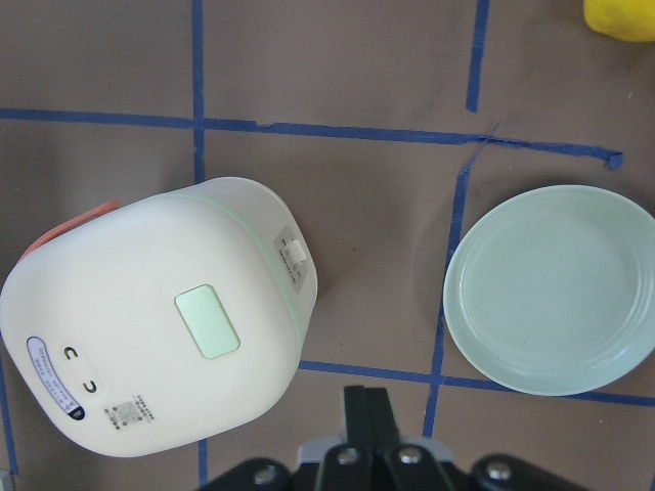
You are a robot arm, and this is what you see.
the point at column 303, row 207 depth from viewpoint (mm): 448
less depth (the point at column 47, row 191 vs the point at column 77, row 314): point at column 77, row 314
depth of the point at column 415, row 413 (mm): 493
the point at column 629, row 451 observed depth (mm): 478
